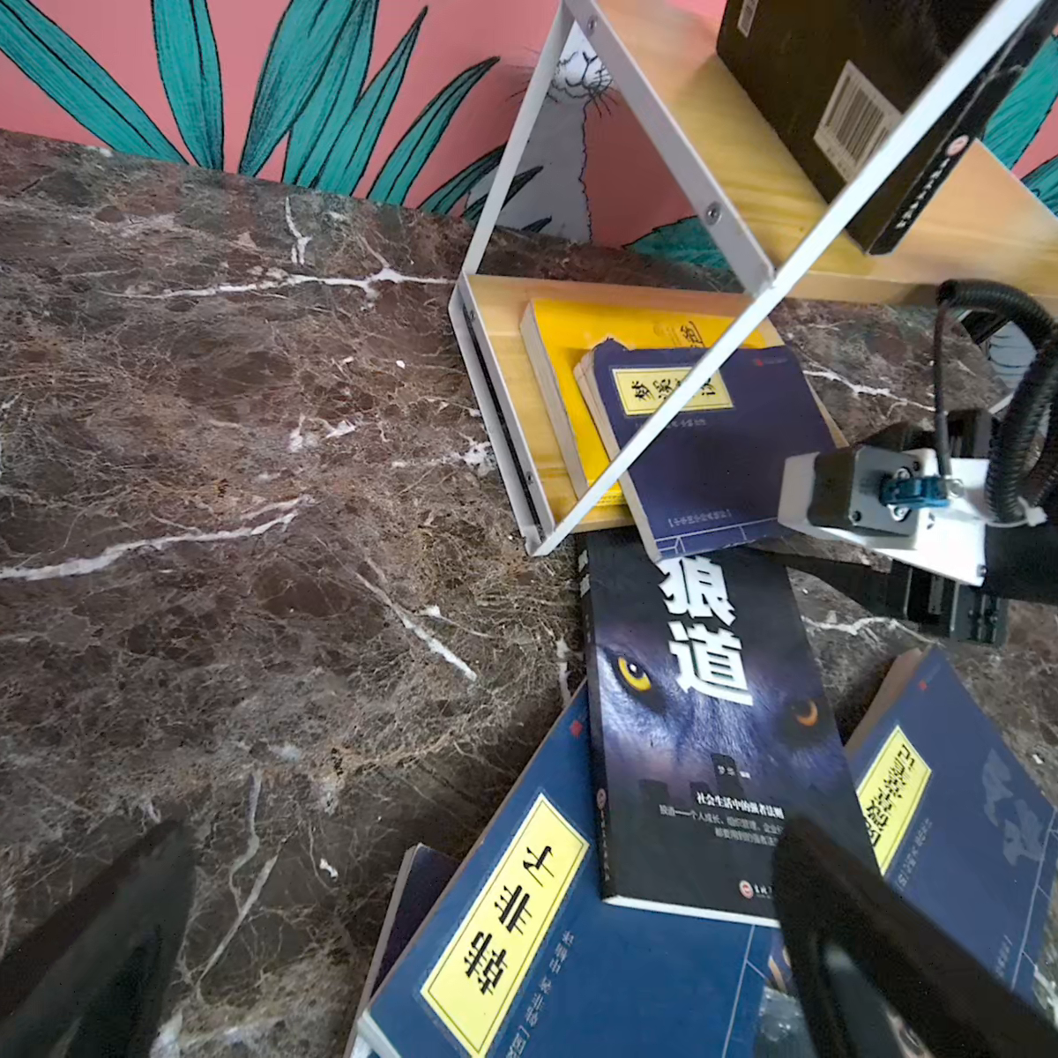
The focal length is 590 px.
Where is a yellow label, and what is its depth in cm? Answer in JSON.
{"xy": [474, 979], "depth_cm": 21.9}
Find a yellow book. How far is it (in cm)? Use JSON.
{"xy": [562, 328], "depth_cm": 40.0}
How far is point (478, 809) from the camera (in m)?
0.292
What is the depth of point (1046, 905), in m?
0.346
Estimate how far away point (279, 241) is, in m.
0.439
